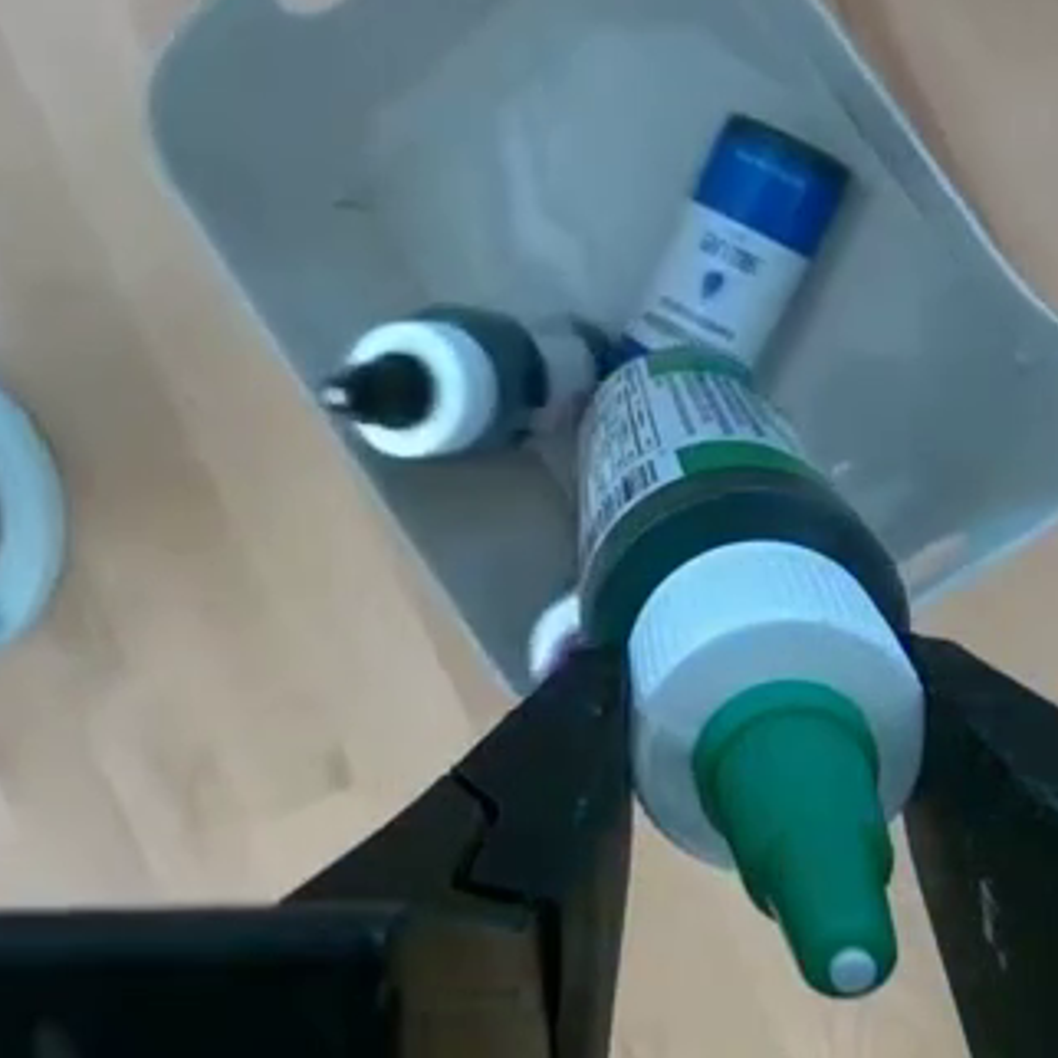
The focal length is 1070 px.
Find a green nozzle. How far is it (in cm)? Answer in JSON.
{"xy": [783, 757], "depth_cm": 8.1}
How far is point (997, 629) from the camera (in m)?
0.281
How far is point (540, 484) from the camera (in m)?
0.279
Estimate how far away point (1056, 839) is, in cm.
7.0
